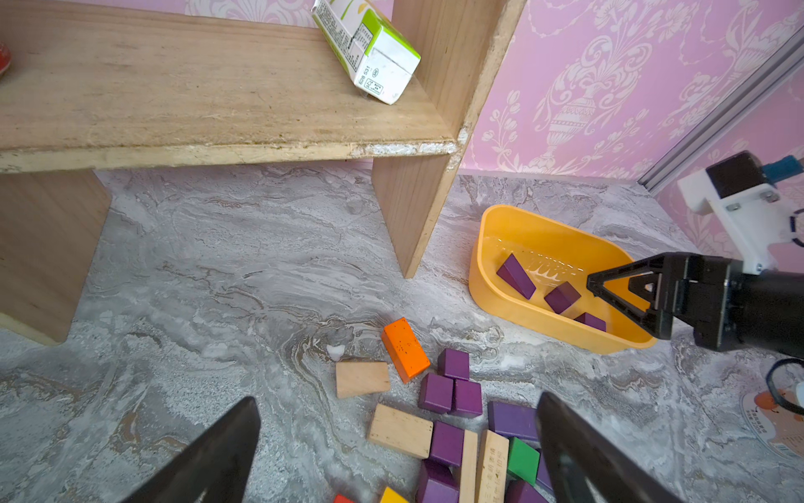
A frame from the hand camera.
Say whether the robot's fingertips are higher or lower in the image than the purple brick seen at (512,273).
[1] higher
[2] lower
[2] lower
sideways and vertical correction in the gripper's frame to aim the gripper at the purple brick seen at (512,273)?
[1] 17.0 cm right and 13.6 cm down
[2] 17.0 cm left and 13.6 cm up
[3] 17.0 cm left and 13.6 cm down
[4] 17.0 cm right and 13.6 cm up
[1] 17.0 cm right and 13.6 cm down
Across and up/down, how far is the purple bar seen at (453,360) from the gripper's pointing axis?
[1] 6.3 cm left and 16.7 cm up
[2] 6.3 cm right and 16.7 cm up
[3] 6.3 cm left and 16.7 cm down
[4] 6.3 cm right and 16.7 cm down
[4] 6.3 cm right and 16.7 cm down
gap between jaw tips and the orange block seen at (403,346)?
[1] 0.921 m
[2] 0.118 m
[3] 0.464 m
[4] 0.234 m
[4] 0.234 m
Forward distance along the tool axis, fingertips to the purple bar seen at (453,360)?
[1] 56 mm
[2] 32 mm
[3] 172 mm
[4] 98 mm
[3] 172 mm
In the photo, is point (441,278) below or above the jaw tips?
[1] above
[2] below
[1] above
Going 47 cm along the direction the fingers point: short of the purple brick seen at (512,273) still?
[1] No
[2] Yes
[1] No
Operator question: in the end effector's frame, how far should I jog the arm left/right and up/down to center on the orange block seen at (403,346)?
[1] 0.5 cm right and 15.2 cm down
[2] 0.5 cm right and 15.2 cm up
[1] 0.5 cm right and 15.2 cm down
